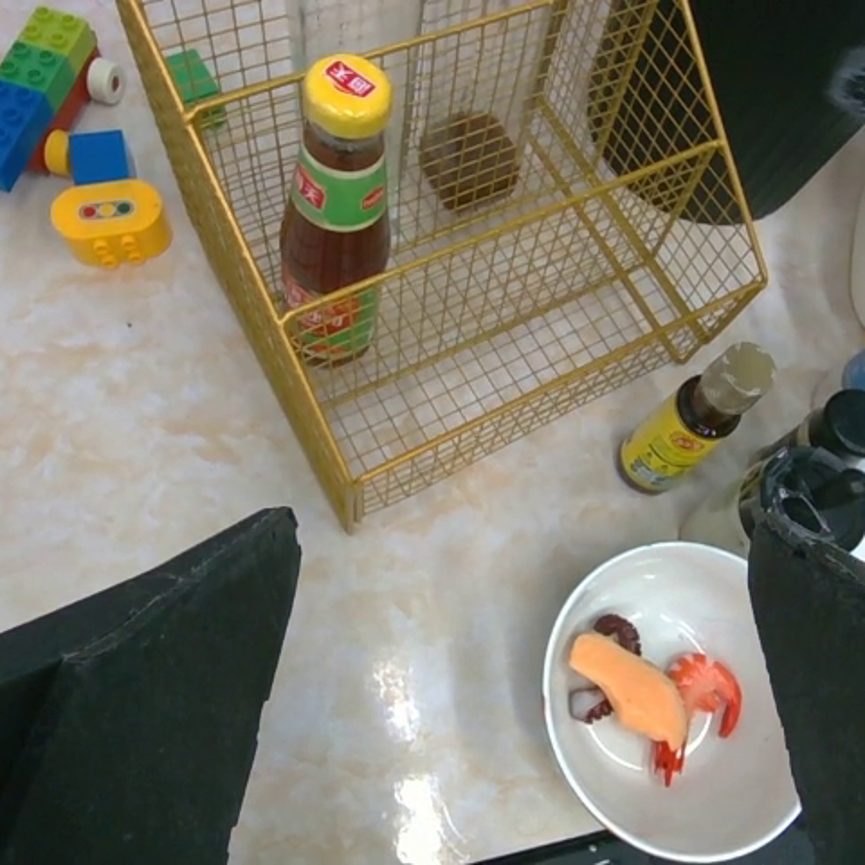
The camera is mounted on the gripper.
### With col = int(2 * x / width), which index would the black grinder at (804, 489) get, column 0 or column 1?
Column 1

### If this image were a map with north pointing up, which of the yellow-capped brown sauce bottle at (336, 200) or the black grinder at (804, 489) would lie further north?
The yellow-capped brown sauce bottle

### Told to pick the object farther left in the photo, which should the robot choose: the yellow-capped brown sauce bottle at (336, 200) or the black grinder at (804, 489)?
The yellow-capped brown sauce bottle

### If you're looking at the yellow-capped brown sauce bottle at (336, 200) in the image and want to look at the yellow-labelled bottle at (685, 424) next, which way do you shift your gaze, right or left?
Right

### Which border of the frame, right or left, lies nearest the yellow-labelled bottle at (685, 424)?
Right

